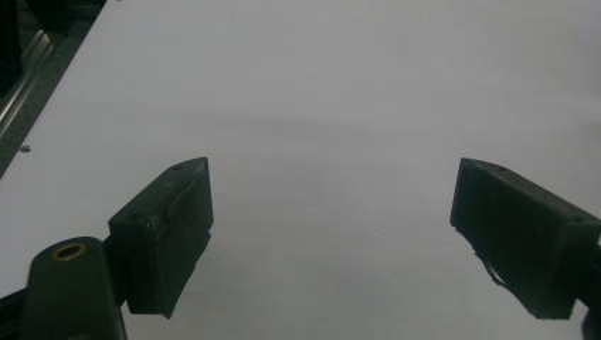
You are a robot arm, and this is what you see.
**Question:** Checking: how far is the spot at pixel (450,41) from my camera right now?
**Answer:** About 0.240 metres

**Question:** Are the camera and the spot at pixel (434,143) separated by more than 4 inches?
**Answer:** Yes

